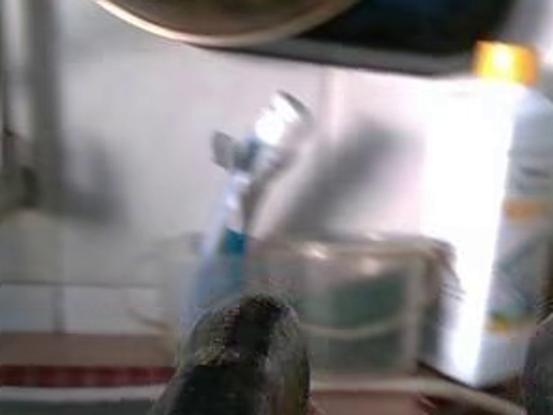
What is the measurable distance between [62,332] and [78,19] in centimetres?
22.3

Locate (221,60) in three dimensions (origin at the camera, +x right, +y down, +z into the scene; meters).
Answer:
(-0.036, -0.102, 0.539)

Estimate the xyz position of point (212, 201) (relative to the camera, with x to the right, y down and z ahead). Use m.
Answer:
(-0.045, -0.004, 0.558)

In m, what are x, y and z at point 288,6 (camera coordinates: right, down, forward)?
(0.009, -0.126, 0.483)

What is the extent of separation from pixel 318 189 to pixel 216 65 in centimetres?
11.4

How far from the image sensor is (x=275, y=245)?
472mm

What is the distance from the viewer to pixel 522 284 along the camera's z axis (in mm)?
489

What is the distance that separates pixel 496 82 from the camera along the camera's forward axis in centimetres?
48.2

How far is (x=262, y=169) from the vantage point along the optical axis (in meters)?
0.475

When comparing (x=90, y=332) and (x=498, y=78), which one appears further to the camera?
(x=90, y=332)

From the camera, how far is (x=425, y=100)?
1.815 feet

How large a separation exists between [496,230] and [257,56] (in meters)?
0.207

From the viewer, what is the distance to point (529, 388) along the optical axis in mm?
99

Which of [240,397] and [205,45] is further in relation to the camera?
[205,45]

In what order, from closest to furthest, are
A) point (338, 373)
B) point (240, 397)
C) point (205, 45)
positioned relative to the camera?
point (240, 397) → point (338, 373) → point (205, 45)

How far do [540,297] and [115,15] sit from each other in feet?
1.144

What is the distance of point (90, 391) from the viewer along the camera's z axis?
1.586 ft

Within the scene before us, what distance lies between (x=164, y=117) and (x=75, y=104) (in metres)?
0.060

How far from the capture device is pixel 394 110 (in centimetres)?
55.3

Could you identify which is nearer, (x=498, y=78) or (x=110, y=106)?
(x=498, y=78)

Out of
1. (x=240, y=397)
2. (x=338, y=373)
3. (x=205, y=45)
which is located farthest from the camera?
(x=205, y=45)

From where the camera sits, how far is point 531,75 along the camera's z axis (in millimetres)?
480

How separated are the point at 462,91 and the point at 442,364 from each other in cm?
18.7
